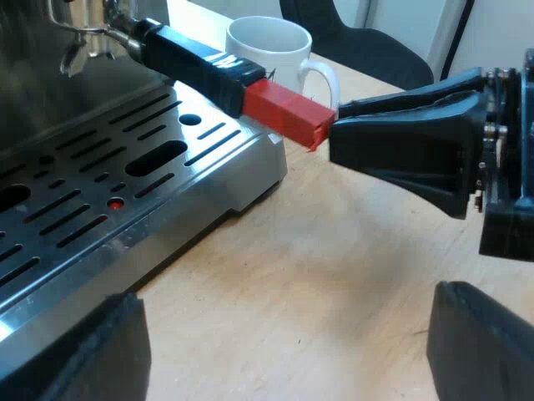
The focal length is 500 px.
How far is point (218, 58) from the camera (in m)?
0.273
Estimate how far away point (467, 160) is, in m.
0.224
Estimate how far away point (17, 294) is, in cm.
27.2
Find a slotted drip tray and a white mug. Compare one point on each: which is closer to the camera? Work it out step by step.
Slotted drip tray: pixel (80, 185), depth ≈ 34.3 cm
White mug: pixel (277, 43), depth ≈ 51.5 cm
Depths: 34.3 < 51.5
Closer to the camera: slotted drip tray
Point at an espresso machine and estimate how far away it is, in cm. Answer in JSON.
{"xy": [123, 163], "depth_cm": 36.6}
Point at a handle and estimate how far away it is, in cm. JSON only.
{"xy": [309, 66], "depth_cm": 46.8}
